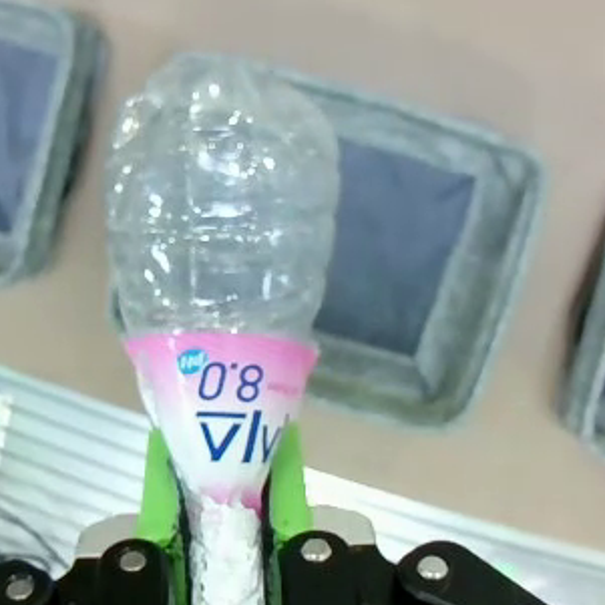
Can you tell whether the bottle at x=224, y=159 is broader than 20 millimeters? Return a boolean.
true

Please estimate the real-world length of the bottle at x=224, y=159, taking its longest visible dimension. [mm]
Maybe 78 millimeters.

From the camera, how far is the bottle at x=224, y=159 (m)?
It's about 0.128 meters away.

